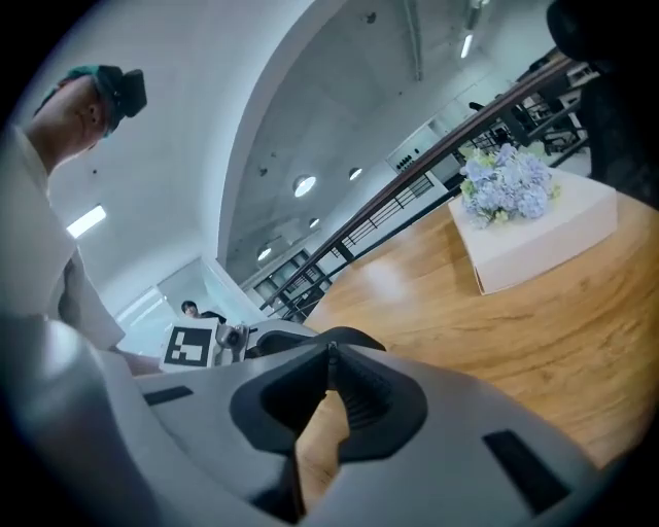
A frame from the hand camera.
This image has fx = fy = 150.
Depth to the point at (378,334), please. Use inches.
It's roughly 11.4 inches from the lens.

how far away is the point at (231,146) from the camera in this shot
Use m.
It's about 0.986 metres away.

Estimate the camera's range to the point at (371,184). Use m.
Estimated at 5.277 metres.

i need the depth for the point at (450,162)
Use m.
Depth: 3.883 metres.

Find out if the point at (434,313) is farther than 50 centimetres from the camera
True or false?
False.

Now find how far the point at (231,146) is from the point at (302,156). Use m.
About 2.973 metres apart.

